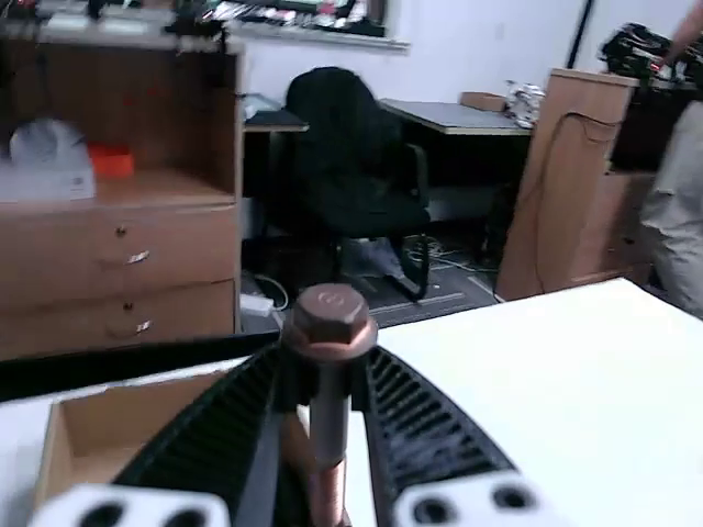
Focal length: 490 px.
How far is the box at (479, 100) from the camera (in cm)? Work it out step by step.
True size ≈ 20.7 cm
Endpoints: (460, 99), (504, 103)
Size in the image = sqrt((504 - 460)^2 + (103 - 99)^2) = 44 px
Distance = focal length * true size / size in the image = 490 * 20.7 / 44 = 230.5 cm
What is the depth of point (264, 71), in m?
1.890
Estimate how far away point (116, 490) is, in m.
0.076
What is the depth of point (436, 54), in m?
2.191
